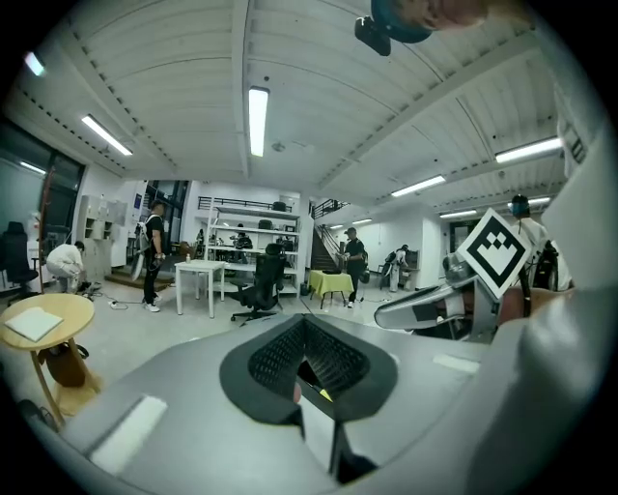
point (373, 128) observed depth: 1.7 m
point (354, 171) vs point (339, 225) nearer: Point (354, 171)
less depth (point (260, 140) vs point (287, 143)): Point (260, 140)
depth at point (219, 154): 2.5 m
